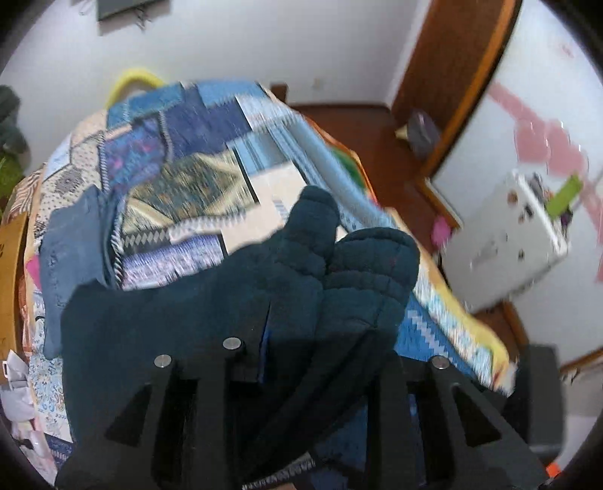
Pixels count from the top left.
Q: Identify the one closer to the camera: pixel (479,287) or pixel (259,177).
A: pixel (259,177)
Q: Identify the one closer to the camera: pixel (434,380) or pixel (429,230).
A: pixel (434,380)
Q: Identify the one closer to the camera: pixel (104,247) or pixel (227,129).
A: pixel (104,247)
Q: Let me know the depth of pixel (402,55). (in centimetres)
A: 142.1
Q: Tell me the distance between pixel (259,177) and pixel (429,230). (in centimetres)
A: 111.8
